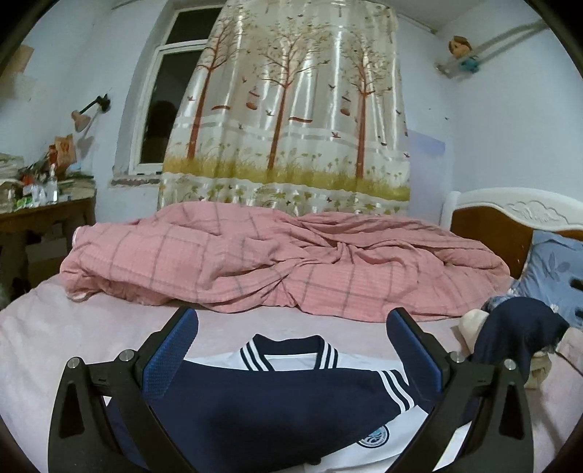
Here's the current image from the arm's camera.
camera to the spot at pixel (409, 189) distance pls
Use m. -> 1.134 metres
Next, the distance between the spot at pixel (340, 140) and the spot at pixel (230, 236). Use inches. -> 30.2 inches
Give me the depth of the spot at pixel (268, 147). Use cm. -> 109.3 centimetres
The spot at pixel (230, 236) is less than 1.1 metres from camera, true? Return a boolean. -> True
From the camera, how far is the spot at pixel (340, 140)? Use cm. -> 101.3 centimetres
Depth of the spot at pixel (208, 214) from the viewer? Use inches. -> 26.6 inches
